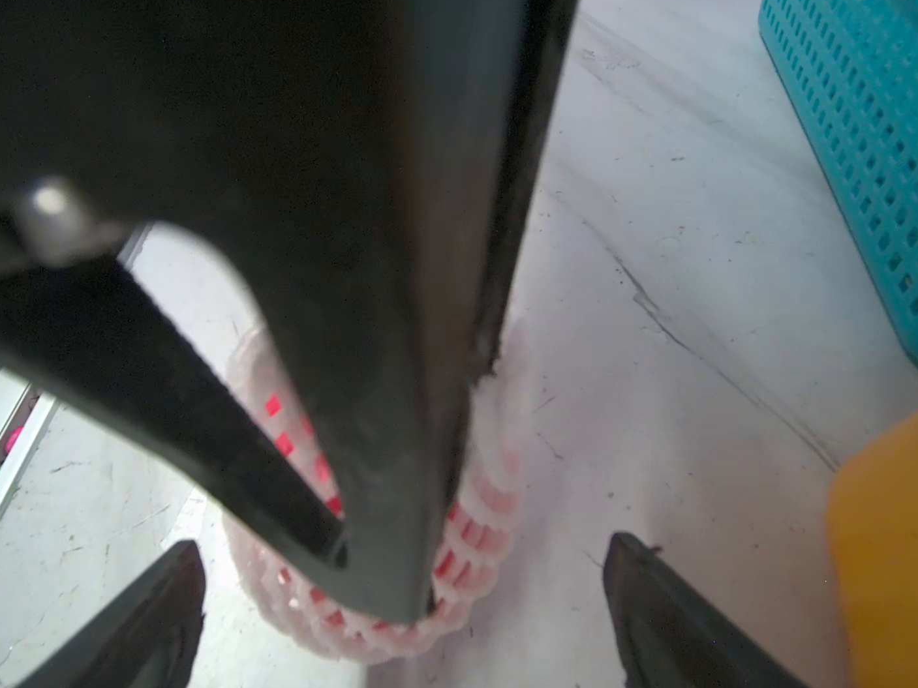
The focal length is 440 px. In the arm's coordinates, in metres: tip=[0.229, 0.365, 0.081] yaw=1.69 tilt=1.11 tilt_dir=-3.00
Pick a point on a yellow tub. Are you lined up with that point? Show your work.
Yellow tub: pixel (910, 649)
Going straight down, the gripper lands at: (406, 598)
Gap right in the image ≈ 0.120 m
Gap up in the image ≈ -0.013 m
Image right, in the arm's axes = (cos(yaw), sin(yaw)) = (cos(1.69), sin(1.69)) = (-0.119, 0.993)
Image up, in the arm's axes = (-sin(yaw), cos(yaw)) = (-0.993, -0.119)
Move = gap right * image right + gap up * image up = 0.120 * (-0.119, 0.993) + (-0.013) * (-0.993, -0.119) = (-0.001, 0.121) m
Goal = tip + move = (0.229, 0.365) + (-0.001, 0.121) = (0.228, 0.486) m
Distance to move = sqrt((-0.001)^2 + 0.121^2) = 0.121 m
Lined up (within 0.02 m)? 0.121 >= 0.02, so no
